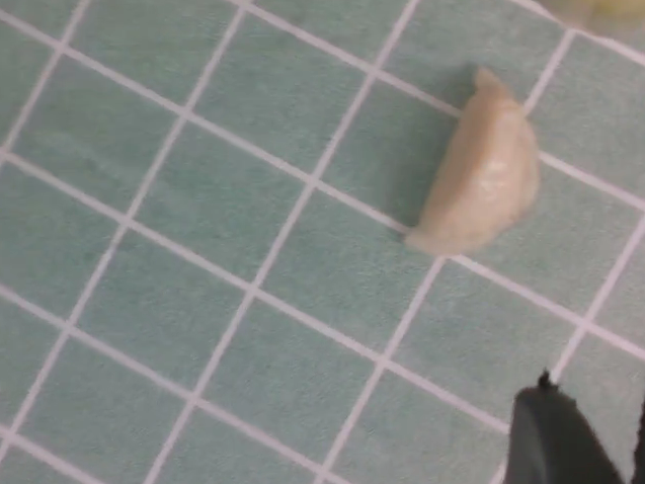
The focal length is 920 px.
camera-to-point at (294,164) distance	30.2 cm
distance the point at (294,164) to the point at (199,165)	3.1 cm
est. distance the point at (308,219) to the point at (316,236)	0.6 cm
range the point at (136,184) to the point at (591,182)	14.7 cm
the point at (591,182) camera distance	29.9 cm
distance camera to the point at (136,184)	30.3 cm
